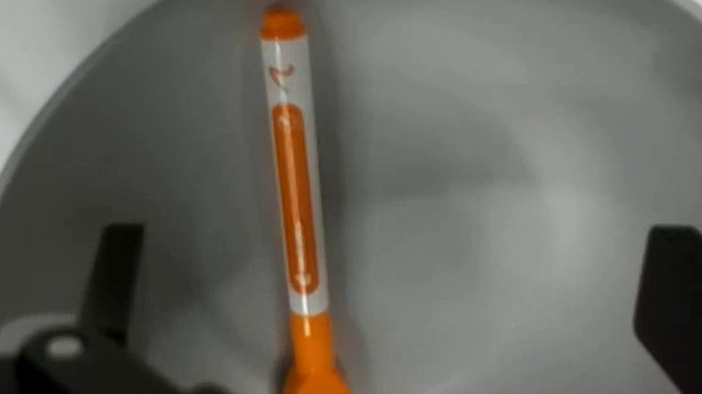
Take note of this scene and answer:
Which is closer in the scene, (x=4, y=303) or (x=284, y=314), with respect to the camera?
(x=4, y=303)

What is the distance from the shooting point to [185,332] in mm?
222

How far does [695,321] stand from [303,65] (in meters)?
0.090

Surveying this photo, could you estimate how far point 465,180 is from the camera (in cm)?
23.6

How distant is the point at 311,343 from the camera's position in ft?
0.727

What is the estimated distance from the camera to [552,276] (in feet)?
0.811

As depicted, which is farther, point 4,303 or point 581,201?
point 581,201

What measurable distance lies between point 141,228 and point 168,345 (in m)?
0.076

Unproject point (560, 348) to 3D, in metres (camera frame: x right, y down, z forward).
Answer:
(0.053, 0.039, 0.250)

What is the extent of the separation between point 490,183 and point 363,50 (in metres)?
0.049

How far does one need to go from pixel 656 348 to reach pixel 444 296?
8.7cm

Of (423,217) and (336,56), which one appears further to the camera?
(423,217)

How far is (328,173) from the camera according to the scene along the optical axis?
23.1cm

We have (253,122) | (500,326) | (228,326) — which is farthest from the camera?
(500,326)

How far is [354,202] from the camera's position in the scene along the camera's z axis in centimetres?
23.5

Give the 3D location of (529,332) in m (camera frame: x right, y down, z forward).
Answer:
(0.046, 0.035, 0.251)

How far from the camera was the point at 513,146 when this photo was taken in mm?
233

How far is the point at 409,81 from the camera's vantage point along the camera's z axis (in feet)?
0.733

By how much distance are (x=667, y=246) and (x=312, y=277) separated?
8.2 centimetres

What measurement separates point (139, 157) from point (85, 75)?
4.1 cm

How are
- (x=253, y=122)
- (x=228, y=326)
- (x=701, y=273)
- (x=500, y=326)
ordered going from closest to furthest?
(x=701, y=273) → (x=253, y=122) → (x=228, y=326) → (x=500, y=326)

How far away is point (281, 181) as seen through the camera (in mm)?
206

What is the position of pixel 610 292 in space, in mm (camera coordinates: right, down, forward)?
(64, 24, 244)
